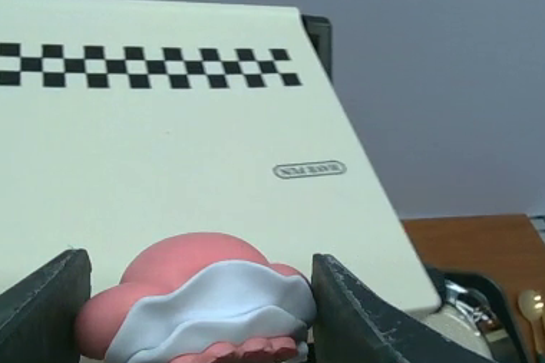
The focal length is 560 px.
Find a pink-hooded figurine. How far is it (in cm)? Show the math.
Position in the image: (200, 314)
Edge pixels: (94, 359), (295, 271)
Size in pixels = √((295 − 94)² + (359 − 271)²) = 219 px
Actual size ≈ 5.0 cm
Distance from the camera = focal length × actual size / size in pixels = 560 × 5.0 / 219 = 12.8 cm
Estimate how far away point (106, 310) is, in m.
0.12
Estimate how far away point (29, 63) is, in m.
0.32
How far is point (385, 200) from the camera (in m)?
0.31
